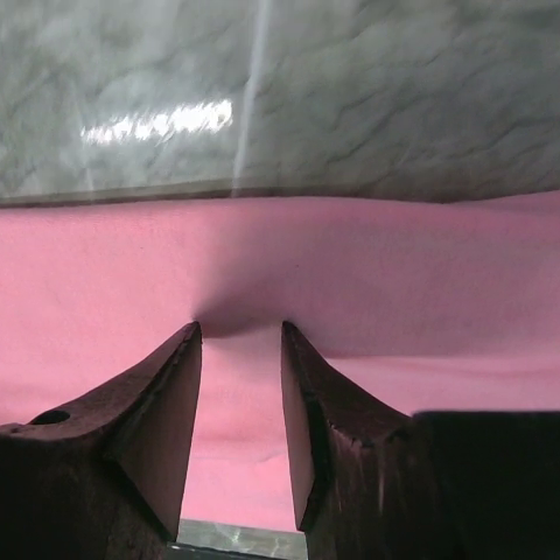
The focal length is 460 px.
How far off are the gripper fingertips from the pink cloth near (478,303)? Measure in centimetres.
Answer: ~7.2 cm.
